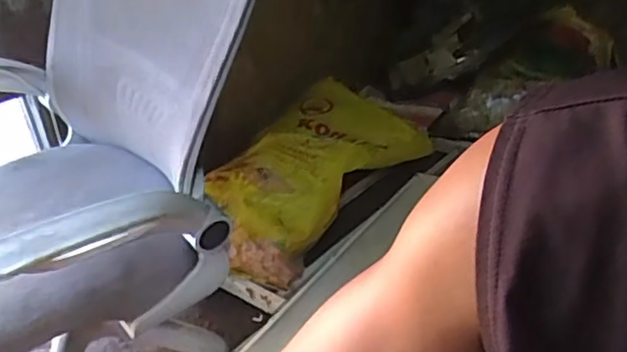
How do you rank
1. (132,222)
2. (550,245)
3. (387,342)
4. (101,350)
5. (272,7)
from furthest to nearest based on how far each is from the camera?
(272,7), (101,350), (132,222), (387,342), (550,245)

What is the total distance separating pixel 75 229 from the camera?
26.86 inches

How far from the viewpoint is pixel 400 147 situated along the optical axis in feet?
4.612

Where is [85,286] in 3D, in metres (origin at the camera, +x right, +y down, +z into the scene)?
(-0.309, 0.150, 0.822)

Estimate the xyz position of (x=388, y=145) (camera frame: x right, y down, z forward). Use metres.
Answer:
(0.173, -0.071, 1.396)

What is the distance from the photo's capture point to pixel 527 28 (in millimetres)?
1707

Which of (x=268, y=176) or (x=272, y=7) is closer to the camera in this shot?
(x=268, y=176)

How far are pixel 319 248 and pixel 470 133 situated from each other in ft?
1.776

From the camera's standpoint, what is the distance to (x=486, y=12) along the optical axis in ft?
5.640

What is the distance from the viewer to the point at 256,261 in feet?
3.827

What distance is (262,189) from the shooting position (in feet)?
4.003

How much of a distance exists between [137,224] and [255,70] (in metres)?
1.037

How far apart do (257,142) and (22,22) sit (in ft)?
1.889

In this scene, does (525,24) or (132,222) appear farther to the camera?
(525,24)

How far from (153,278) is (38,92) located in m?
0.483

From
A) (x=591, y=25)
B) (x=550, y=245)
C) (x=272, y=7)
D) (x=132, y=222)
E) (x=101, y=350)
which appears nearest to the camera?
(x=550, y=245)

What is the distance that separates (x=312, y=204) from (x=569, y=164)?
97.3 cm

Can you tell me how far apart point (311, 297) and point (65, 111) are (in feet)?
1.886

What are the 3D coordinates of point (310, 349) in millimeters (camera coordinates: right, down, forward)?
(-2, 109, 381)

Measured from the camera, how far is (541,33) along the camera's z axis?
1697 millimetres

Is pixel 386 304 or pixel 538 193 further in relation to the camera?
pixel 386 304

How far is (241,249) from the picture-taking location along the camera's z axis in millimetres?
1183

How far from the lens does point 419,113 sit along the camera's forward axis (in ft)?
5.582
